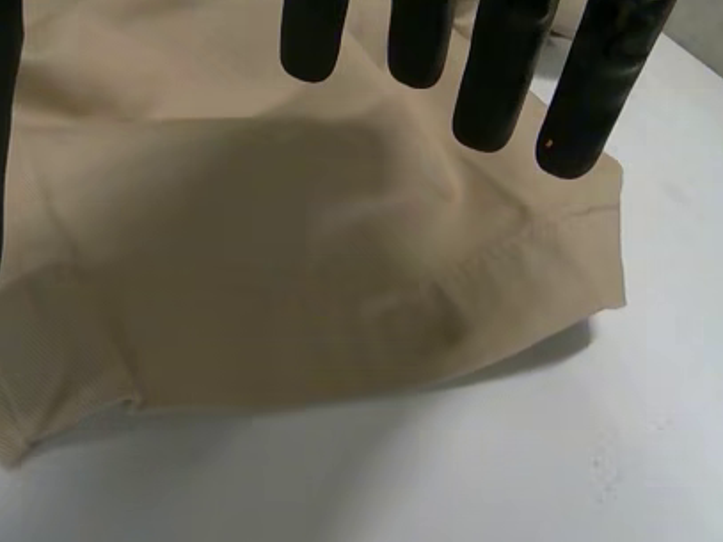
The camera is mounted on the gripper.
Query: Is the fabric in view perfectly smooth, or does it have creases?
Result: The fabric has visible creases and folds.
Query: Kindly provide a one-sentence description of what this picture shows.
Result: A piece of tan fabric, apparently a garment, lies on a white surface beneath the black fingers of a gripper.
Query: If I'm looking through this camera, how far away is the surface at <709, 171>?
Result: 0.55 m
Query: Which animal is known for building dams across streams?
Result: The beaver
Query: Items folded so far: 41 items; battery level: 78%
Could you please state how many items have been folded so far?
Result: 41 items
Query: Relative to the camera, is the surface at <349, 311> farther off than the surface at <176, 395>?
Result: yes
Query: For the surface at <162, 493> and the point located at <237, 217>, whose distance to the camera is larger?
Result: the point located at <237, 217>
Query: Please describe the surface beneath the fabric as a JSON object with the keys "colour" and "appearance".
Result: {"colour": "white", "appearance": "flat and mostly plain"}
